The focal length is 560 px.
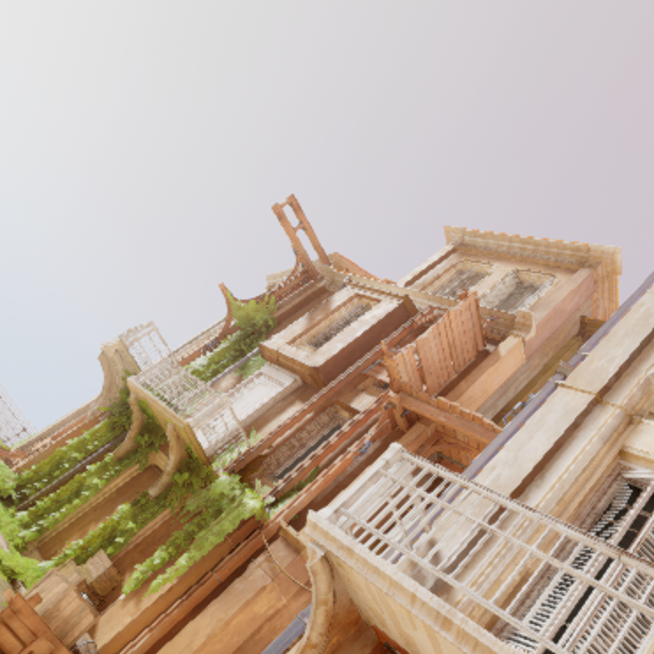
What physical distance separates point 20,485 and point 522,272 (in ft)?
52.5

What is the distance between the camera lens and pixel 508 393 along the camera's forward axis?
15.3 metres

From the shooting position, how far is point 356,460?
1288 cm

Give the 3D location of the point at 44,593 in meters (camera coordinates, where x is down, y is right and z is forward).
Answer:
(4.46, -4.71, 9.43)

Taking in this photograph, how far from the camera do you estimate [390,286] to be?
18.7 metres

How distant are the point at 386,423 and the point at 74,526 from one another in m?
8.19

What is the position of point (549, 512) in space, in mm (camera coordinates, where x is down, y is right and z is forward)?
(2044, 2441, 6135)

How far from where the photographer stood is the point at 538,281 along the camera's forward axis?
17.6m

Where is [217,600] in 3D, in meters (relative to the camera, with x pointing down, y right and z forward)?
(5.21, -2.07, 10.68)

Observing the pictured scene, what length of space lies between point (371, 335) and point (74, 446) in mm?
9112

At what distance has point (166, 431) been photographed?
48.8 feet

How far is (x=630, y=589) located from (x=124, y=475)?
12698 mm

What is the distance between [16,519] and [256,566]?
270 inches

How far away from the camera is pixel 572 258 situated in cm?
1737

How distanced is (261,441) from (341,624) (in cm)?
934

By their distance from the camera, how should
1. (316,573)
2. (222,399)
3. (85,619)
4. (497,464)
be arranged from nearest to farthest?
(316,573) < (497,464) < (85,619) < (222,399)

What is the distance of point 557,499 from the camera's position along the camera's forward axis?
6220 mm

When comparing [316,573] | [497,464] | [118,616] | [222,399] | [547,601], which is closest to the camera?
[316,573]

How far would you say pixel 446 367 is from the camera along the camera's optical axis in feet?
47.5

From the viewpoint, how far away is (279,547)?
37.0ft

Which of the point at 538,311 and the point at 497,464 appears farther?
the point at 538,311

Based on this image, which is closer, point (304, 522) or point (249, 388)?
point (304, 522)

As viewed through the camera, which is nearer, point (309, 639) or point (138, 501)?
point (309, 639)
